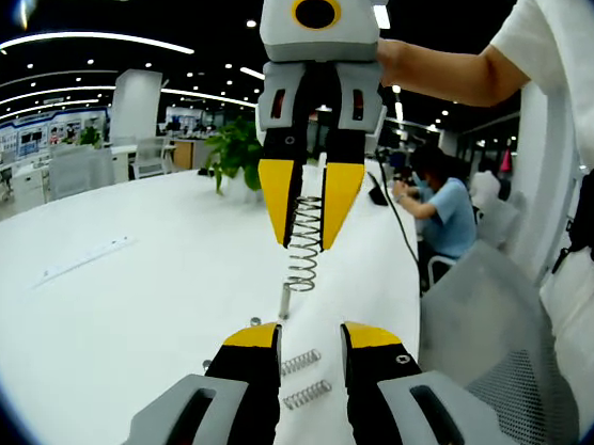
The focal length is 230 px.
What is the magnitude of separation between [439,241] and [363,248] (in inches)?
27.86

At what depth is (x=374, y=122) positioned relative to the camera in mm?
118

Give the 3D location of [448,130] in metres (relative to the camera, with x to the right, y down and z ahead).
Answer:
(4.168, -2.549, 4.872)

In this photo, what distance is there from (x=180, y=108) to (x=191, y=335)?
6.811m

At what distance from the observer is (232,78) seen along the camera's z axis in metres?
5.161

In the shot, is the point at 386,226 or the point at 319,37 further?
the point at 386,226

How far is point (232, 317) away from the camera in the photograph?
11.31 inches

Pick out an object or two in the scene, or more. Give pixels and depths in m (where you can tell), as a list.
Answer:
- spring (305, 264)
- pin (284, 302): 0.290 m

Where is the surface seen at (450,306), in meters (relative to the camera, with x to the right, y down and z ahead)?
(0.244, 0.137, 0.284)

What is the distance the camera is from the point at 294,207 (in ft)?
0.404

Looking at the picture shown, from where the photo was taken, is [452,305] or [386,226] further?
[386,226]

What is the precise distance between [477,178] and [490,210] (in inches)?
45.34

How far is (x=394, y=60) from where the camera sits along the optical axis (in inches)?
6.80

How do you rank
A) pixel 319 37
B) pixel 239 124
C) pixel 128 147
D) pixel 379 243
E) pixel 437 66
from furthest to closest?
pixel 128 147, pixel 239 124, pixel 379 243, pixel 437 66, pixel 319 37

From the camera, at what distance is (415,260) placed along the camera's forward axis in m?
0.512

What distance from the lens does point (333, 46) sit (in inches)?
4.41

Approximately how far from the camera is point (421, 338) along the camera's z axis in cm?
29.8

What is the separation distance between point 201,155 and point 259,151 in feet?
14.870
